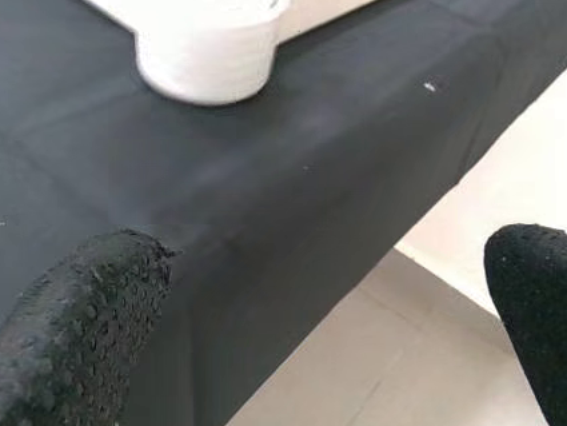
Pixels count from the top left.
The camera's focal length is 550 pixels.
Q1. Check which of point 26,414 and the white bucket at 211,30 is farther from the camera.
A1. white bucket at 211,30

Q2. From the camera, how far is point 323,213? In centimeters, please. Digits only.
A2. 21.5

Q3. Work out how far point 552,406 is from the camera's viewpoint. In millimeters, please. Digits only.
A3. 80

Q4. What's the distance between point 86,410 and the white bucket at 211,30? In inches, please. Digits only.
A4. 6.1

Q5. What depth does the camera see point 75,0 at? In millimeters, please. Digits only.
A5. 253

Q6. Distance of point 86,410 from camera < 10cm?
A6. Yep

